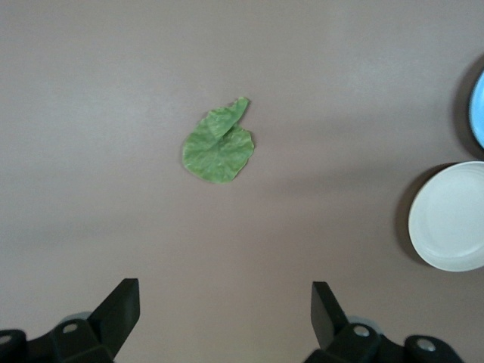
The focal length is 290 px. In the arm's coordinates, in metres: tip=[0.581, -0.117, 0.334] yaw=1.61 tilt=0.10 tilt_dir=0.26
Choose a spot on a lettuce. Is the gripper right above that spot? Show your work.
Lettuce: pixel (218, 154)
Going straight down, the gripper lands at: (233, 183)
Gap right in the image ≈ -0.025 m
Gap up in the image ≈ 0.051 m
Image right, in the arm's axes = (cos(yaw), sin(yaw)) = (cos(1.61), sin(1.61)) = (-0.039, 0.999)
Image up, in the arm's axes = (-sin(yaw), cos(yaw)) = (-0.999, -0.039)
Move = gap right * image right + gap up * image up = -0.025 * (-0.039, 0.999) + 0.051 * (-0.999, -0.039) = (-0.050, -0.027) m
Goal = tip + move = (0.581, -0.117) + (-0.050, -0.027) = (0.531, -0.144) m
Length of the move = sqrt((-0.050)^2 + (-0.027)^2) = 0.057 m
Lined up (within 0.02 m)? 0.057 >= 0.02, so no
